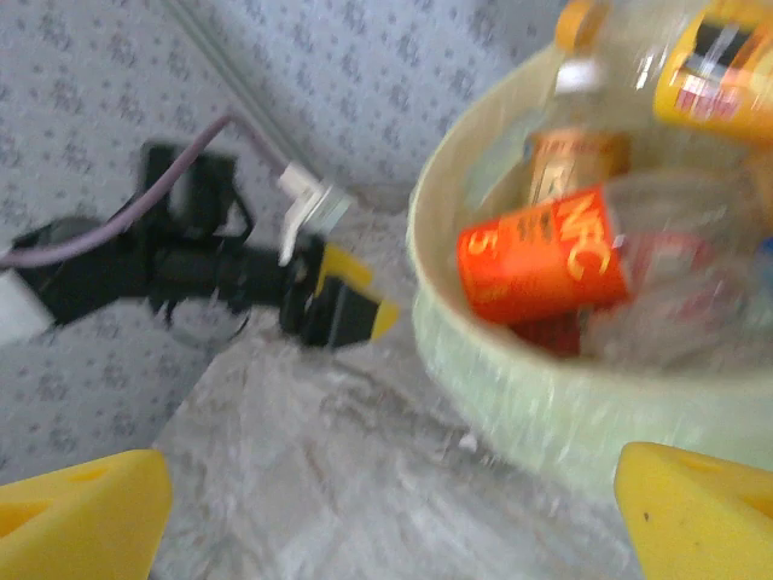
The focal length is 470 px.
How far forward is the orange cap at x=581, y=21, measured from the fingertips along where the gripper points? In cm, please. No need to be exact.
Approximately 23 centimetres
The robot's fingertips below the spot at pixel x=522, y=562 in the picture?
No
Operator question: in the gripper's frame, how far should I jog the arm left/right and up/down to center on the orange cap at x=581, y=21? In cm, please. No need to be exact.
11 centimetres right and 10 centimetres up
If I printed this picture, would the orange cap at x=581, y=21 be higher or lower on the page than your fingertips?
Higher
